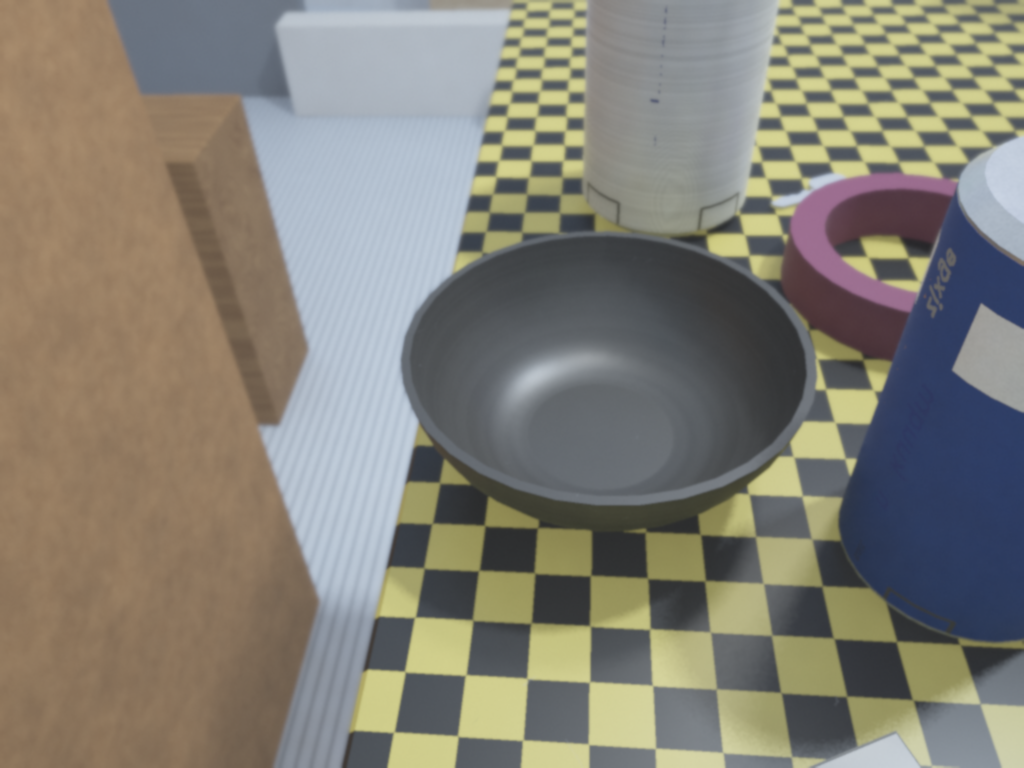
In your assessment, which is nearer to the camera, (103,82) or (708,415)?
(708,415)

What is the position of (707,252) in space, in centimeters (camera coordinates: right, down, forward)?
(6.9, -4.6, 29.4)

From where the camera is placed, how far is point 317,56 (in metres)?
2.433

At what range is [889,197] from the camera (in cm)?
36.2

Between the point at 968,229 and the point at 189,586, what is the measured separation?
0.851 metres

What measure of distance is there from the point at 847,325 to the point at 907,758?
0.182 metres

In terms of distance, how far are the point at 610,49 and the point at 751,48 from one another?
5.5 cm

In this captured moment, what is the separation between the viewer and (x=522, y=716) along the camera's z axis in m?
0.220

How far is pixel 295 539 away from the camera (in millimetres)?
1187

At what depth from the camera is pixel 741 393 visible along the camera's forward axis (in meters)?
0.282

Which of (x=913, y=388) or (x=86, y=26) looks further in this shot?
(x=86, y=26)

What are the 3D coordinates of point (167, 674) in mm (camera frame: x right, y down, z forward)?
(-341, 287, 824)

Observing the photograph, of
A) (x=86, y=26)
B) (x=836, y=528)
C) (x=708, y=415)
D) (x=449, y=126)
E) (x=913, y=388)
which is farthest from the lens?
(x=449, y=126)

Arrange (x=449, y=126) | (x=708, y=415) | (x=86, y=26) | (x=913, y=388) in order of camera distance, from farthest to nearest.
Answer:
(x=449, y=126)
(x=86, y=26)
(x=708, y=415)
(x=913, y=388)

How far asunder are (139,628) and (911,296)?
0.722m

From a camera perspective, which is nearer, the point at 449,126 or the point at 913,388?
the point at 913,388

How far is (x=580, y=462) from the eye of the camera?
279mm

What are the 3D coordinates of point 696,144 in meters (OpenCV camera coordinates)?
(0.076, -0.099, 0.344)

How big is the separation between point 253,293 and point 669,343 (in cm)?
125.6

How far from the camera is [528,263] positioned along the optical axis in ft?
1.002

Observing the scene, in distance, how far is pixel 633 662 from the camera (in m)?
0.230

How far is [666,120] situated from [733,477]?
0.177 m

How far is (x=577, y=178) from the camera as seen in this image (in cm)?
42.3
